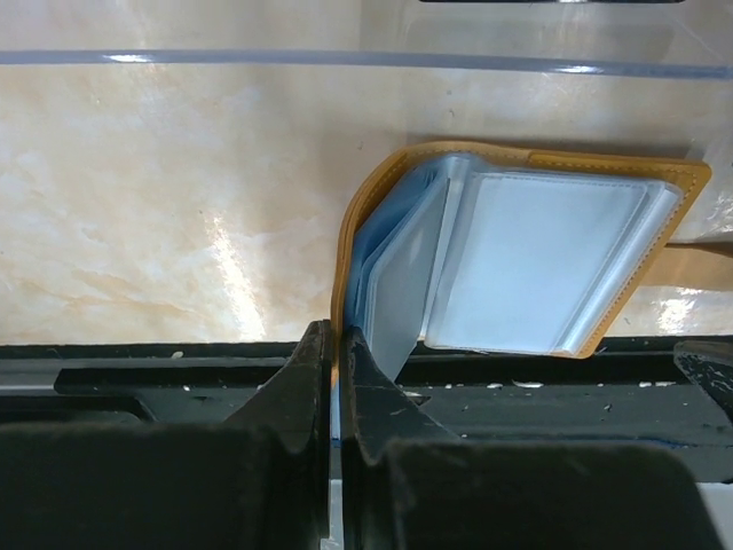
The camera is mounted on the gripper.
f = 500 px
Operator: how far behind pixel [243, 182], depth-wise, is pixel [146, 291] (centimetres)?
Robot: 4.4
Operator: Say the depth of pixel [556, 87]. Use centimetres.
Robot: 15.0
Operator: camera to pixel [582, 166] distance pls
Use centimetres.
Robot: 16.4
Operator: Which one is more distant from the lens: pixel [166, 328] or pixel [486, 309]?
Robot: pixel [166, 328]
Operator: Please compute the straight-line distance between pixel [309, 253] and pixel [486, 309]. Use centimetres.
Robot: 7.5
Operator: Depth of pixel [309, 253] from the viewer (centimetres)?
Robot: 20.2
